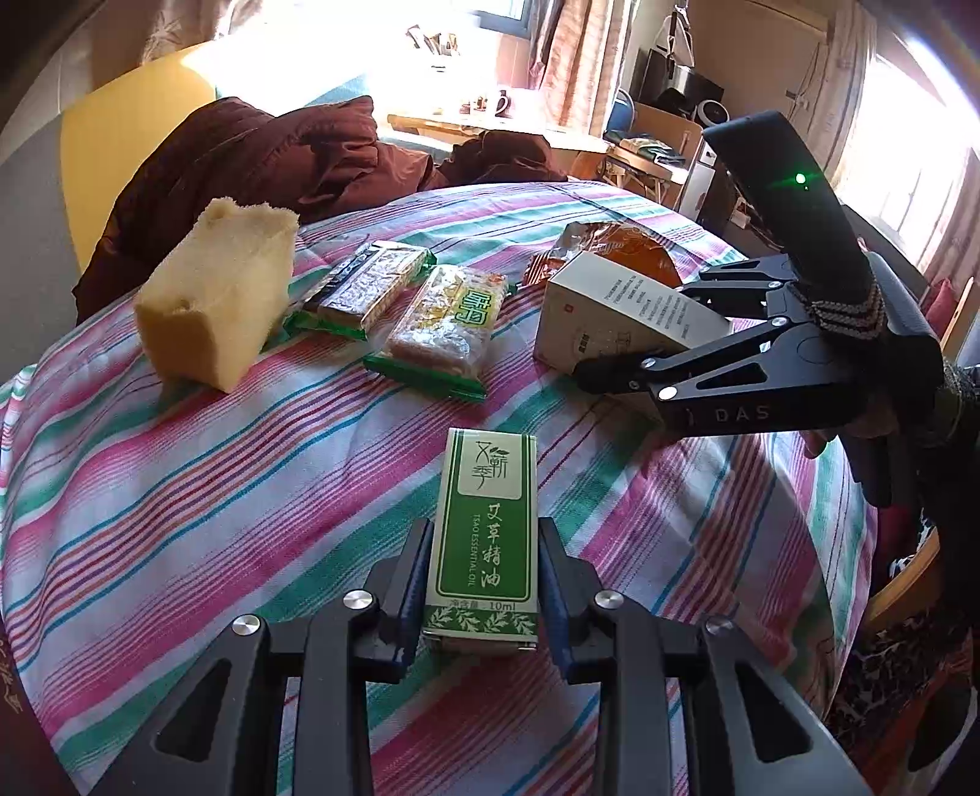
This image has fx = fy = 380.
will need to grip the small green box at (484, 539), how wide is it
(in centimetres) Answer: 3.0 cm
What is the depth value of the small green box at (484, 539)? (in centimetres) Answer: 10.4 cm
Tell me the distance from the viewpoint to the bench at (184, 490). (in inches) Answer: 5.0 in
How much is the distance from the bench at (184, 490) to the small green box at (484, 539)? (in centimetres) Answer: 13.3 cm
